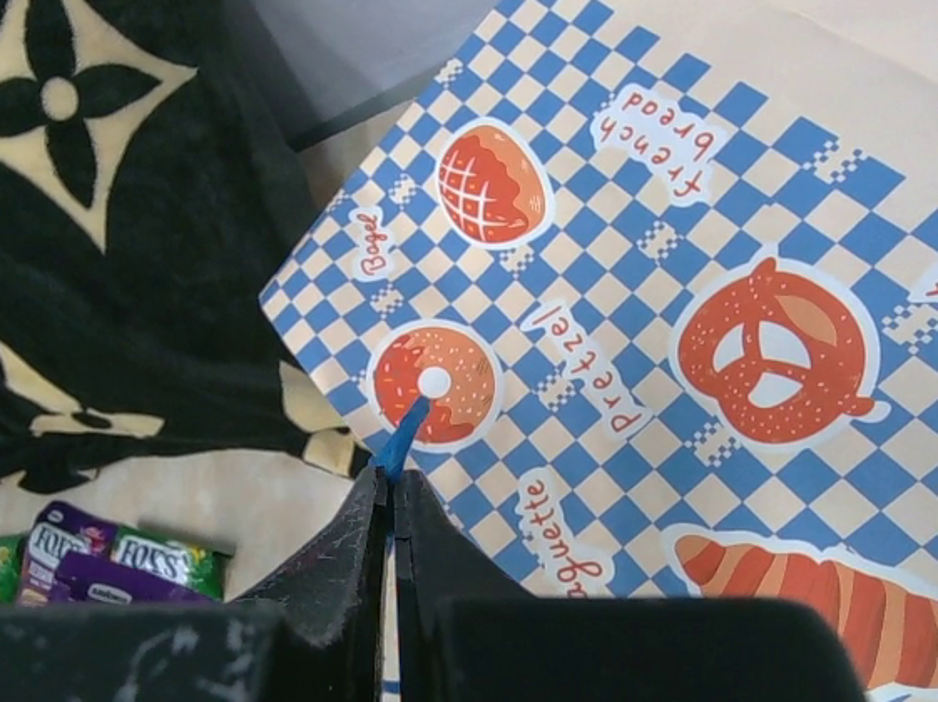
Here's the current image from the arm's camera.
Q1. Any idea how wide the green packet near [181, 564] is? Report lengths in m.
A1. Around 0.032 m, I'd say.

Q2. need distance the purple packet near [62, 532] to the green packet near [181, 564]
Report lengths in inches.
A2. Just about 7.7 in.

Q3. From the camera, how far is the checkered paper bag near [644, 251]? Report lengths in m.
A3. Close to 0.218 m.

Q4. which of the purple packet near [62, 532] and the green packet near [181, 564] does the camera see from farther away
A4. The purple packet, by depth.

